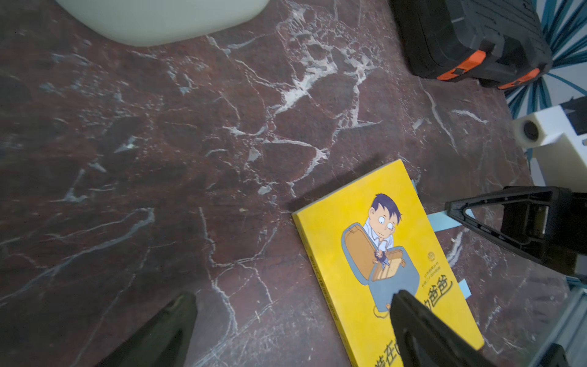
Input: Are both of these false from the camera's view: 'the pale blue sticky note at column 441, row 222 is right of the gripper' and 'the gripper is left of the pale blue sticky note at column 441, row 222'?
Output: no
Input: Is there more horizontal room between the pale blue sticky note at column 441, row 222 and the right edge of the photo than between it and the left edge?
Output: no
